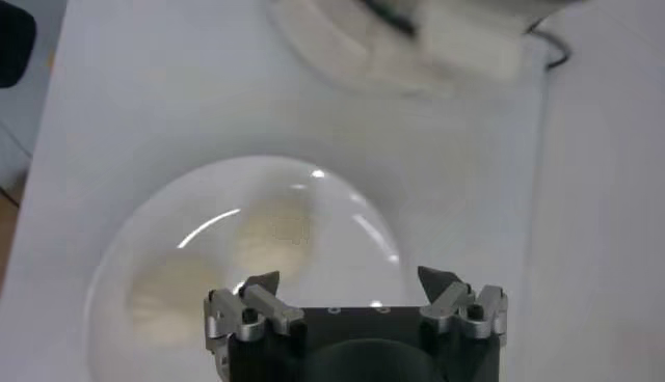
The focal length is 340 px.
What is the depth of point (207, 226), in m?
0.34
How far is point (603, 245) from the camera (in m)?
0.41
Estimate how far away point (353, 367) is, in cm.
12.9
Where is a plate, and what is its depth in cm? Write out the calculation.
Position in the image: (181, 239)
Edge pixels: (86, 323), (371, 207)
Size in pixels = sqrt((371 - 86)**2 + (323 - 207)**2) = 308 px
True size ~ 28.7 cm
Depth = focal length * true size / size in pixels = 340 * 28.7 / 308 = 31.7 cm
